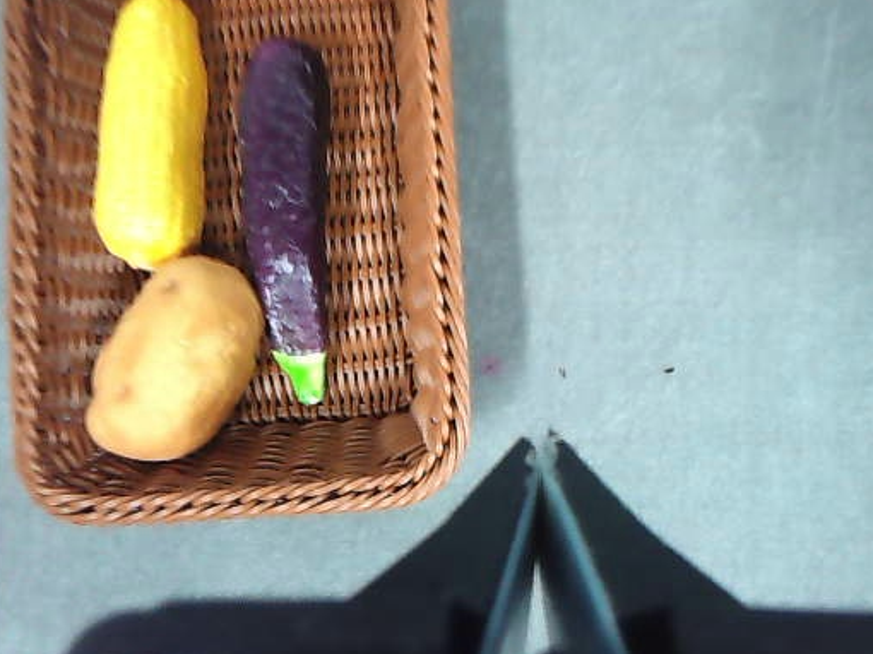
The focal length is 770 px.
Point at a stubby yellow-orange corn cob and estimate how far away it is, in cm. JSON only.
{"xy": [149, 125], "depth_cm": 33.9}
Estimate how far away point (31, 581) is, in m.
0.382
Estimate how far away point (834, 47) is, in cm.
38.5
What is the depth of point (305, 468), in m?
0.324
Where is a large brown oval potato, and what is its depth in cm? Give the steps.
Position in the image: (172, 355)
Opposite edges: (123, 455), (232, 268)
Size in the image = sqrt((232 - 123)**2 + (455 - 268)**2) = 216 px
Physical size ~ 8.8 cm
Depth = focal length * physical size / size in the image = 770 * 8.8 / 216 = 31.4 cm
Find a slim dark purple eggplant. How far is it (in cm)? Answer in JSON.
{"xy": [285, 206], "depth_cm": 33.9}
